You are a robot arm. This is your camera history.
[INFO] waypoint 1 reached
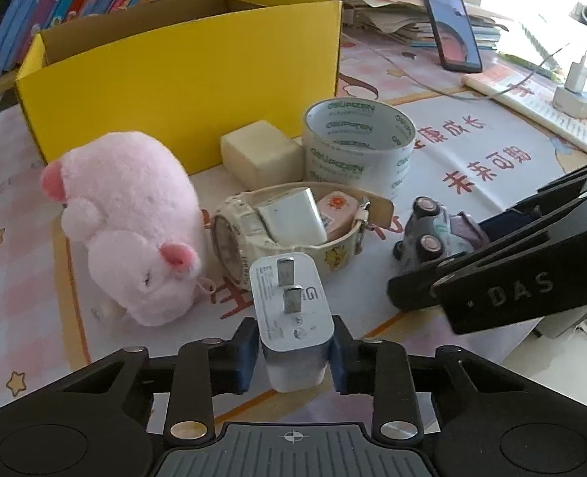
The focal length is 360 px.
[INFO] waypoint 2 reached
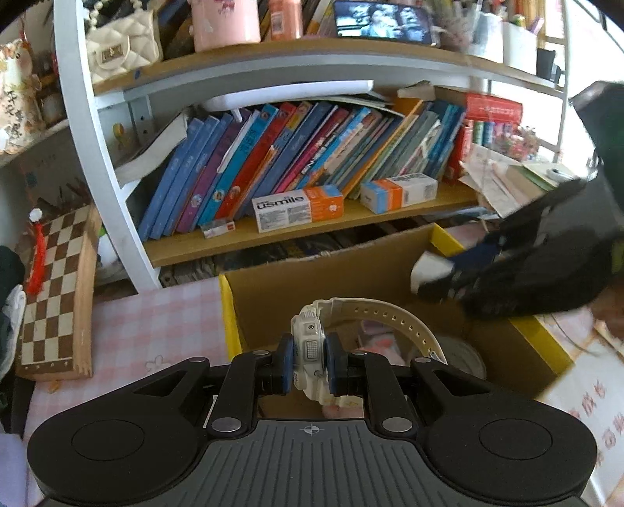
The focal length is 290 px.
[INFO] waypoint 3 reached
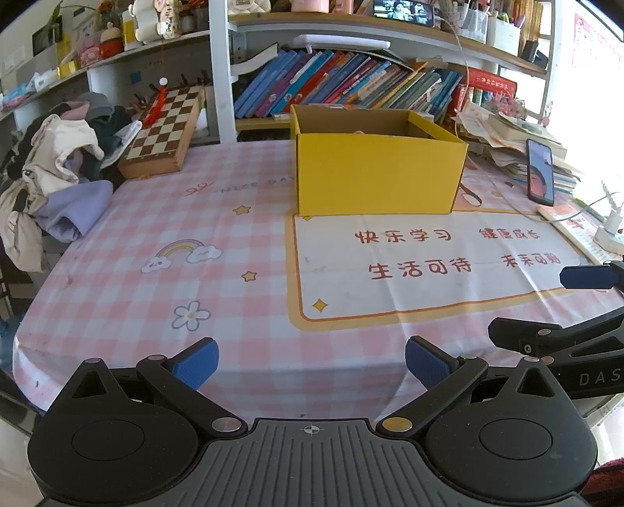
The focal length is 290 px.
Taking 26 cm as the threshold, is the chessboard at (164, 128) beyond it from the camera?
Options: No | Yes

Yes

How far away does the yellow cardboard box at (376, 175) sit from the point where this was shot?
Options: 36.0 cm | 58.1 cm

36.0 cm

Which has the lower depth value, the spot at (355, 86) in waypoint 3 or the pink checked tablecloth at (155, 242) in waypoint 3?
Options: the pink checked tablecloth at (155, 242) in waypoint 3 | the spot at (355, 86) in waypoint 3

the pink checked tablecloth at (155, 242) in waypoint 3

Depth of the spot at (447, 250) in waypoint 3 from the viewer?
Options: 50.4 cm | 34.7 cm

34.7 cm

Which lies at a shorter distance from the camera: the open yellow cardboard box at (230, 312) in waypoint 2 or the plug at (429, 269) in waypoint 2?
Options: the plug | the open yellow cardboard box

the plug

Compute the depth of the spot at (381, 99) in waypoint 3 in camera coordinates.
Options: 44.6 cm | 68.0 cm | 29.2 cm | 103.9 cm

68.0 cm

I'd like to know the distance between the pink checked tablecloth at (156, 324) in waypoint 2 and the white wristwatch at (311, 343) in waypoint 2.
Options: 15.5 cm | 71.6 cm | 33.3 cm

33.3 cm

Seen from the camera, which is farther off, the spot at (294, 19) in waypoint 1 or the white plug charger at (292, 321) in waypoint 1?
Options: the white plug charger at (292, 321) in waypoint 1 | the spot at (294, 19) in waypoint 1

the spot at (294, 19) in waypoint 1

